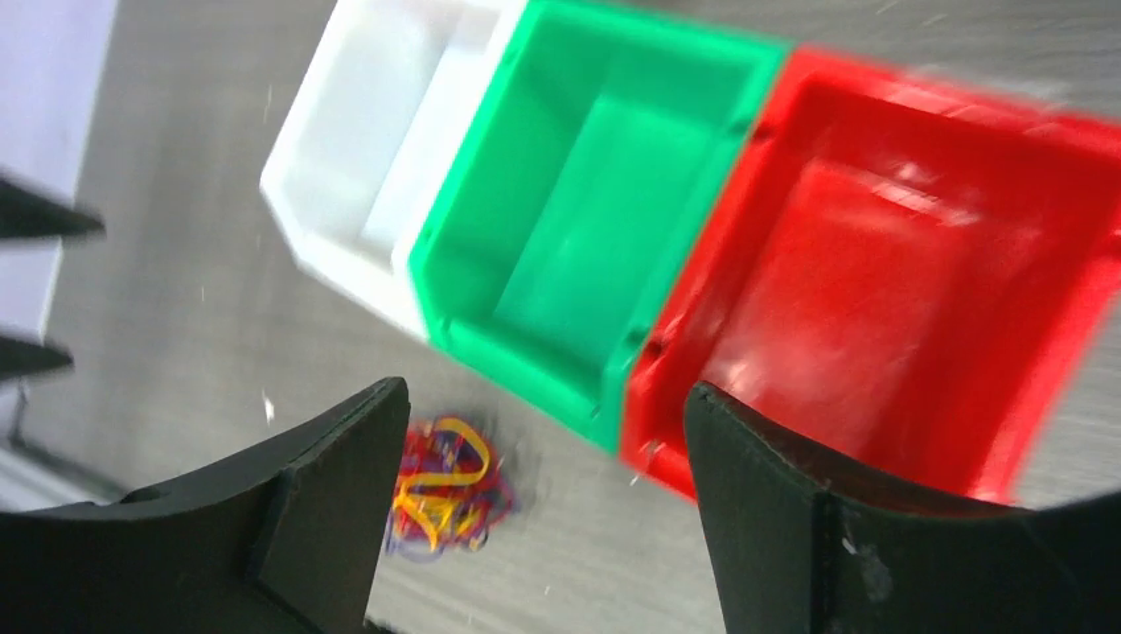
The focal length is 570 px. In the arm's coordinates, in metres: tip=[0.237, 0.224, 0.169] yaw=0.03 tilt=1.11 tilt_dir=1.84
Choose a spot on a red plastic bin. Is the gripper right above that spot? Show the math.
Red plastic bin: pixel (892, 291)
Where the gripper would land: (635, 404)
Offset right in the image ≈ 0.099 m
Offset up in the image ≈ 0.051 m
Image right, in the arm's axes = (cos(yaw), sin(yaw)) = (cos(0.03), sin(0.03)) = (1.000, 0.030)
Image up, in the arm's axes = (-sin(yaw), cos(yaw)) = (-0.030, 1.000)
Move = offset right × image right + offset up × image up = 0.099 × (1.000, 0.030) + 0.051 × (-0.030, 1.000) = (0.097, 0.054) m
New position = tip + move = (0.237, 0.224) + (0.097, 0.054) = (0.334, 0.278) m
Distance to move = √(0.097² + 0.054²) = 0.111 m
Lined up (within 0.02 m)? 0.111 ≥ 0.02, so no
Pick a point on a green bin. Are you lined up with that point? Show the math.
Green bin: pixel (628, 91)
Where the gripper would land: (635, 404)
Offset right in the image ≈ -0.013 m
Offset up in the image ≈ 0.164 m
Image right, in the arm's axes = (cos(yaw), sin(yaw)) = (cos(0.03), sin(0.03)) = (1.000, 0.030)
Image up, in the arm's axes = (-sin(yaw), cos(yaw)) = (-0.030, 1.000)
Move = offset right × image right + offset up × image up = -0.013 × (1.000, 0.030) + 0.164 × (-0.030, 1.000) = (-0.018, 0.164) m
New position = tip + move = (0.237, 0.224) + (-0.018, 0.164) = (0.219, 0.388) m
Distance to move = √((-0.018)² + 0.164²) = 0.165 m
Lined up (within 0.02 m)? 0.165 ≥ 0.02, so no
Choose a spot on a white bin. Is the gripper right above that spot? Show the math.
White bin: pixel (406, 58)
Where the gripper would land: (635, 404)
Offset right in the image ≈ -0.152 m
Offset up in the image ≈ 0.218 m
Image right, in the arm's axes = (cos(yaw), sin(yaw)) = (cos(0.03), sin(0.03)) = (1.000, 0.030)
Image up, in the arm's axes = (-sin(yaw), cos(yaw)) = (-0.030, 1.000)
Move = offset right × image right + offset up × image up = -0.152 × (1.000, 0.030) + 0.218 × (-0.030, 1.000) = (-0.159, 0.213) m
New position = tip + move = (0.237, 0.224) + (-0.159, 0.213) = (0.078, 0.437) m
Distance to move = √((-0.159)² + 0.213²) = 0.266 m
Lined up (within 0.02 m)? 0.266 ≥ 0.02, so no
